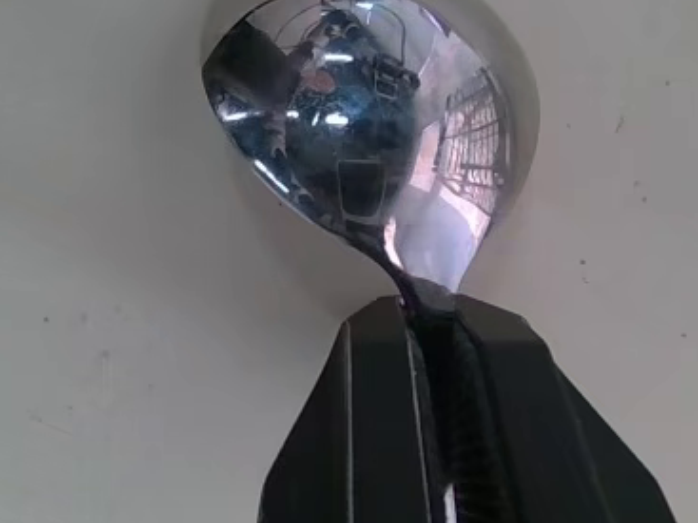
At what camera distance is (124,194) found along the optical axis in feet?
0.326

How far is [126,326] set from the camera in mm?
100

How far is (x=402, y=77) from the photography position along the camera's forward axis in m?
0.094

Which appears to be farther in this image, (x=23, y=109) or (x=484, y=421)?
(x=23, y=109)

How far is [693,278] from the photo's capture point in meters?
0.115

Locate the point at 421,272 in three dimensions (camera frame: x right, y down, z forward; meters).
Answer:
(0.009, 0.001, 0.094)

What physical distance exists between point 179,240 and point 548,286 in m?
0.052

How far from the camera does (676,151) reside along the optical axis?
114 millimetres

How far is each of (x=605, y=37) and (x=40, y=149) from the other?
0.082 metres

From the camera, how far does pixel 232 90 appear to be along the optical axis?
9.3cm

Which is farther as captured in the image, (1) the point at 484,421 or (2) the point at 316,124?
(2) the point at 316,124

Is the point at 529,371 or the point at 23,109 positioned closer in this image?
the point at 529,371

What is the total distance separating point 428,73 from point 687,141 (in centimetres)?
4.5

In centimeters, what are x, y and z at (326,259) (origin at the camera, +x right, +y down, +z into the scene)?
(-0.3, 0.0, 10.2)

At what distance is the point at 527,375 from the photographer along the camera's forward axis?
0.073 meters

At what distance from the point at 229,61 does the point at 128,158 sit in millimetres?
19

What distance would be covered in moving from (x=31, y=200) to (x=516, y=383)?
67mm

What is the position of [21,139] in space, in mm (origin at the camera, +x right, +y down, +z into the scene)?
(-44, -16, 98)

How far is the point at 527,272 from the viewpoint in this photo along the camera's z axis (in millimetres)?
109

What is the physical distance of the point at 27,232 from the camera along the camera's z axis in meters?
0.098
